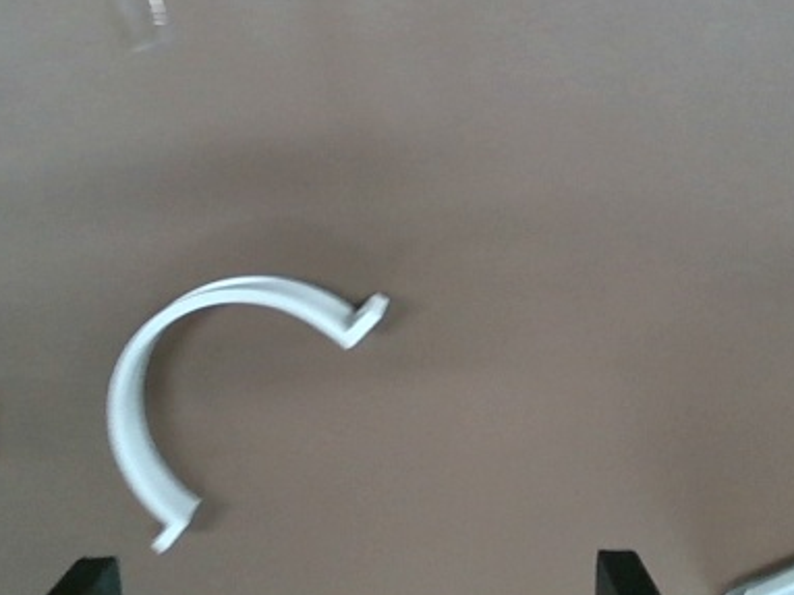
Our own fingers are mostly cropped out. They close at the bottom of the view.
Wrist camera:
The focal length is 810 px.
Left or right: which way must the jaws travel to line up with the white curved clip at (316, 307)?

Left.

